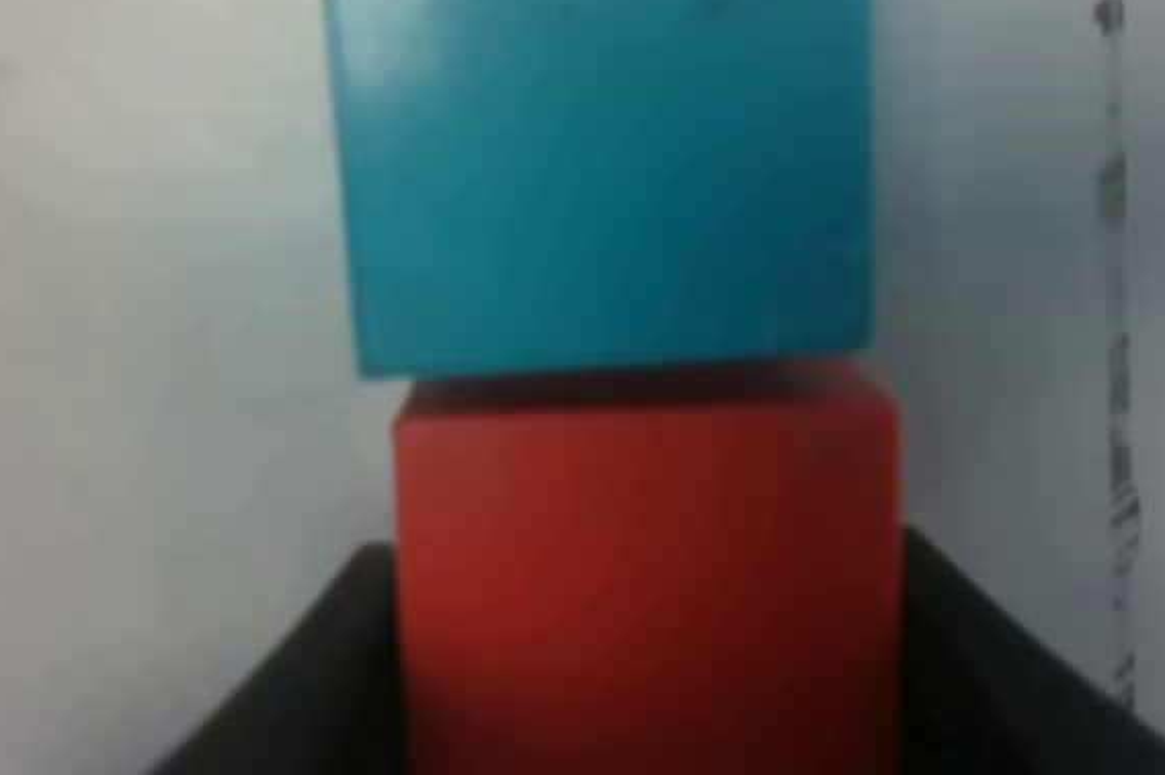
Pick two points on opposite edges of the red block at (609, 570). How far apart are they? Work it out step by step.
Real size ≈ 4.1 cm
Endpoints: (396, 574), (901, 566)
Size in pixels = √((901 − 396)² + (574 − 566)²) = 505 px
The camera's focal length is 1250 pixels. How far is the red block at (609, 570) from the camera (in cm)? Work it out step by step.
Distance = focal length × real size / size in pixels = 1250 × 4.1 / 505 = 10.1 cm
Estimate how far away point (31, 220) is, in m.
0.126
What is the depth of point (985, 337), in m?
0.133
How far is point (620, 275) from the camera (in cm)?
9.1
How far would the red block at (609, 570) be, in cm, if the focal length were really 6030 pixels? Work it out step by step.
Distance = focal length × real size / size in pixels = 6030 × 4.1 / 505 = 49.0 cm
